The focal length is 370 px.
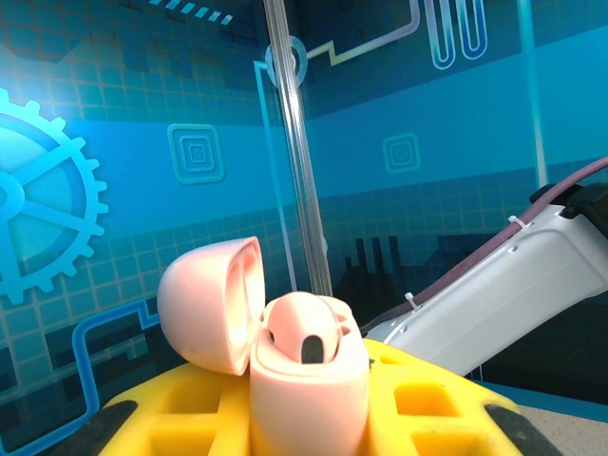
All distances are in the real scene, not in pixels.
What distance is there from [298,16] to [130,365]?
81.5 cm

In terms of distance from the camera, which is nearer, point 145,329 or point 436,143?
point 145,329

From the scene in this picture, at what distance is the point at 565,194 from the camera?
27.3 cm

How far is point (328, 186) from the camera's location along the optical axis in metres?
0.898

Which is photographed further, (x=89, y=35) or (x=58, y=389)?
(x=89, y=35)

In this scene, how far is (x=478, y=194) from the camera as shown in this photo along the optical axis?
2.256 ft

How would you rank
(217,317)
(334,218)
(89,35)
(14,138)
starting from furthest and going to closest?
(334,218)
(89,35)
(14,138)
(217,317)

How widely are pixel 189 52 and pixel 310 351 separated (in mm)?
793

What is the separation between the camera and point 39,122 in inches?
20.84

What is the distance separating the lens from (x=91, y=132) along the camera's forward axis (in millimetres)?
581

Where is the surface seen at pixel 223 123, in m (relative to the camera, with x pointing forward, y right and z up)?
(0.777, -0.169, 0.218)

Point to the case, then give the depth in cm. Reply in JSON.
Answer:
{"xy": [309, 389], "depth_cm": 5.5}

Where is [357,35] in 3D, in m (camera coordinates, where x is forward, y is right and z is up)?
(0.780, 0.114, 0.407)

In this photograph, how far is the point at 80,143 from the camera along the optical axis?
0.568 m

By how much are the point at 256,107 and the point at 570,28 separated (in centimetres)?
59.4

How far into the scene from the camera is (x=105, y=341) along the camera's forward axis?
572mm

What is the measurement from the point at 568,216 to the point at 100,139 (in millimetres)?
626

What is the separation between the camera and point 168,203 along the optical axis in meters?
0.671
